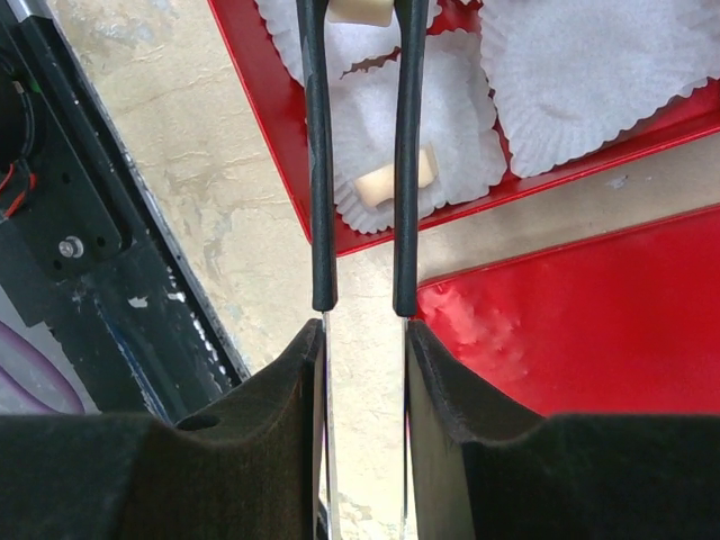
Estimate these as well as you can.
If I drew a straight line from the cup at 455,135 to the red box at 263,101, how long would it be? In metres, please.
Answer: They're about 0.081 metres apart.
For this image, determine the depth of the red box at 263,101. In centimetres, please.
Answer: Depth: 18.8 centimetres.
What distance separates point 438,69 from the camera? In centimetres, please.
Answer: About 20.8 centimetres from the camera.
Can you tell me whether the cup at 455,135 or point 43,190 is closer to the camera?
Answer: The cup at 455,135.
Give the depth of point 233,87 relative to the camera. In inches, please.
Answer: That's 9.8 inches.
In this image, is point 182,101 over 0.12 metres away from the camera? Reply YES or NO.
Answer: YES.
